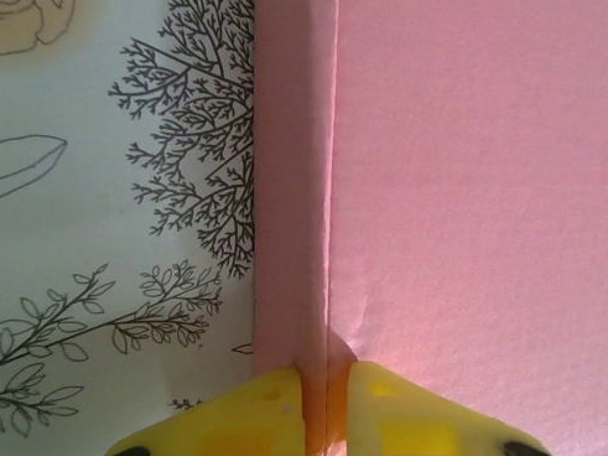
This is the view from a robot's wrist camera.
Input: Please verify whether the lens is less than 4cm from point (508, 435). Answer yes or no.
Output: no
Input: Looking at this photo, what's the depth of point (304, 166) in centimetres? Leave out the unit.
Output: 9.1
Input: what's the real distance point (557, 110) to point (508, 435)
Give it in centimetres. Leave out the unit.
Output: 9.7
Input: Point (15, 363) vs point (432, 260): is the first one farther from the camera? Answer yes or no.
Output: no
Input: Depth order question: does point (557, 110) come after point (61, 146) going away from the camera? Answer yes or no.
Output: yes
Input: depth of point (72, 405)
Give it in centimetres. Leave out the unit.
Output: 8.9
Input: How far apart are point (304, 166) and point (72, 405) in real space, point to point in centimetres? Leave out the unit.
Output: 6.1
